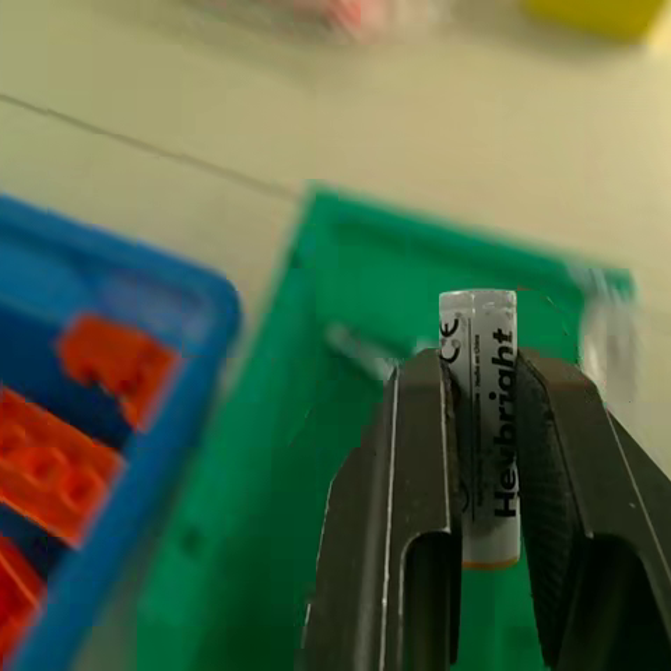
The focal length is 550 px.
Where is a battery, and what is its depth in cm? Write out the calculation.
Position in the image: (478, 320)
Edge pixels: (477, 290), (481, 568)
Size in pixels = √((481 − 477)² + (568 − 290)²) = 278 px
Real size ≈ 4.5 cm
Depth = focal length × real size / size in pixels = 550 × 4.5 / 278 = 8.9 cm
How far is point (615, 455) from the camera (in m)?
0.064
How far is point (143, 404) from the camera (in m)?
0.192
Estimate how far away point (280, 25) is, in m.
0.348
